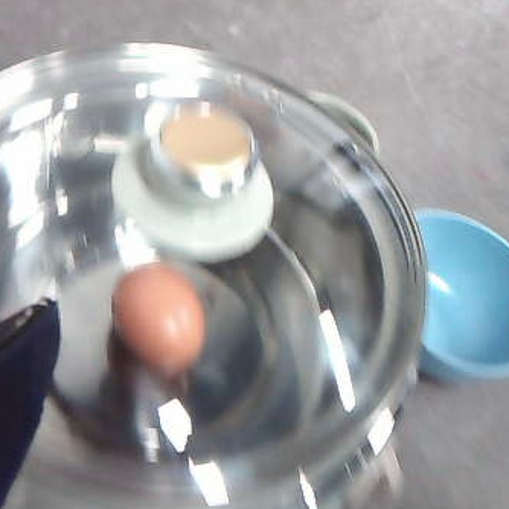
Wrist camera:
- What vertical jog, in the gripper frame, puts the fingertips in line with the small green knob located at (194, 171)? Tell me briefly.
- Shift 2.1 cm down.
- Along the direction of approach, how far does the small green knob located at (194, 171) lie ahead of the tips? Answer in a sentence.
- The approach depth from the fingertips to the small green knob located at (194, 171) is about 14.1 cm.
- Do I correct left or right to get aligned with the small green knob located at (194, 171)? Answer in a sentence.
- Horizontally, the small green knob located at (194, 171) is offset from the gripper to the left.
